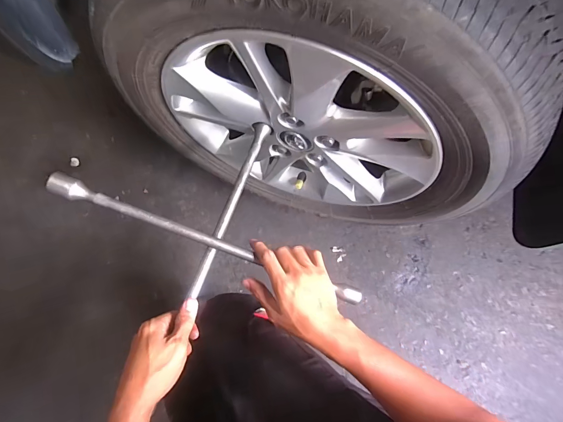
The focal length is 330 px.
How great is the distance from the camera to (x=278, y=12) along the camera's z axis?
0.283m

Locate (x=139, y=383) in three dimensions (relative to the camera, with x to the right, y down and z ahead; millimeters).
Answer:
(-154, 187, 355)

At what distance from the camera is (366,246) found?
86.2 cm

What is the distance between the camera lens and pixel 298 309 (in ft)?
1.413

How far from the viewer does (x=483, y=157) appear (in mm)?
376

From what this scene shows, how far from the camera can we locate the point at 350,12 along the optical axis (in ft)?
0.857

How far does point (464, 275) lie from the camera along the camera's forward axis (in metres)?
0.849

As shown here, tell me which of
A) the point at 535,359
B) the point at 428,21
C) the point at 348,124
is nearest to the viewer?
the point at 428,21

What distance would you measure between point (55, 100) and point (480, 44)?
1113 mm

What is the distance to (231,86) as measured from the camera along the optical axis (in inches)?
18.59

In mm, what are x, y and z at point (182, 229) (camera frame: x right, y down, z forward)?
(-137, 26, 456)

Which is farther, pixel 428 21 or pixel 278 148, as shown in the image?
pixel 278 148

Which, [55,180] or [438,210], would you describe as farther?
[438,210]

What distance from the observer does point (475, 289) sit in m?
0.839

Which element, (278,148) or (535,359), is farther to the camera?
(535,359)

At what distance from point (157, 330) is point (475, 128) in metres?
0.424

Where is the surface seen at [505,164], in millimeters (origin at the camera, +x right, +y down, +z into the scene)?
(260, -53, 381)

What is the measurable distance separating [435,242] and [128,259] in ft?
2.712

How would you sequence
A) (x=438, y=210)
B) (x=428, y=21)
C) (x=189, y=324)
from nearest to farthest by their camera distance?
(x=428, y=21) → (x=189, y=324) → (x=438, y=210)

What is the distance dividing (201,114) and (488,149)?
1.404ft

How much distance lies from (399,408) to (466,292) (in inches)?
21.21

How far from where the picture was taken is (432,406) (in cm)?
39.9

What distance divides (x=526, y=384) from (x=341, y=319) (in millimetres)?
656
